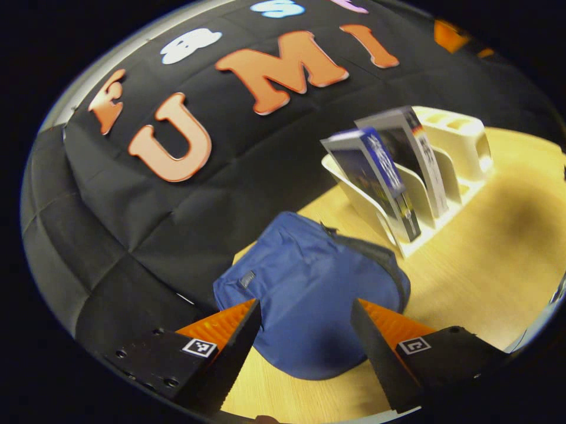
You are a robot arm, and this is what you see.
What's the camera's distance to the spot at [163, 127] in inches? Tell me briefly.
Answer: The depth is 19.4 in.
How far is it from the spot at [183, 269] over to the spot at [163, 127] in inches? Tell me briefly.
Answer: Roughly 25.1 in in a straight line.
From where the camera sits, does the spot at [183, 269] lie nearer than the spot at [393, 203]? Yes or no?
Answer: no
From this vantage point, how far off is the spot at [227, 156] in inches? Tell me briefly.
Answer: About 23.4 in from the camera.
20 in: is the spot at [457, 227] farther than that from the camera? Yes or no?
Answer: no
